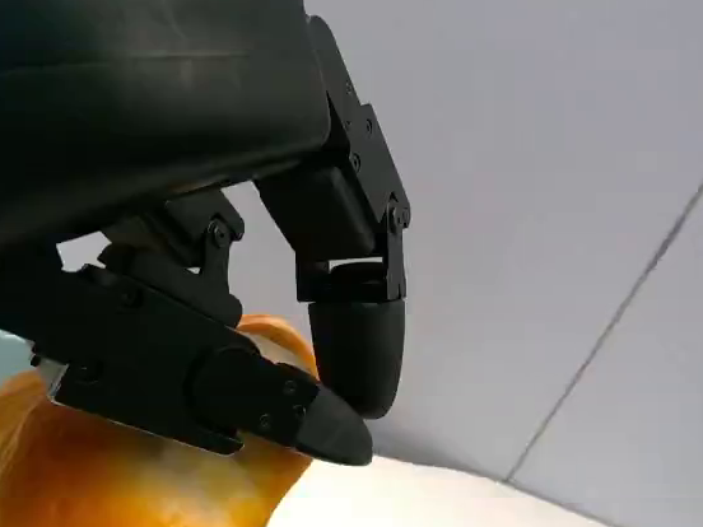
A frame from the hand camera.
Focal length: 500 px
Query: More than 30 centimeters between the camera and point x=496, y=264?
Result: Yes.
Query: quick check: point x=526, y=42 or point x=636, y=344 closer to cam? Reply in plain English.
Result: Out of point x=526, y=42 and point x=636, y=344, closest to the camera is point x=526, y=42.
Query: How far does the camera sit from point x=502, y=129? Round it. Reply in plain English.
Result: Relative to the camera, point x=502, y=129 sits at a depth of 34 centimeters.
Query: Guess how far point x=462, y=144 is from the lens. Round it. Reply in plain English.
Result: The depth of point x=462, y=144 is 35 centimeters.
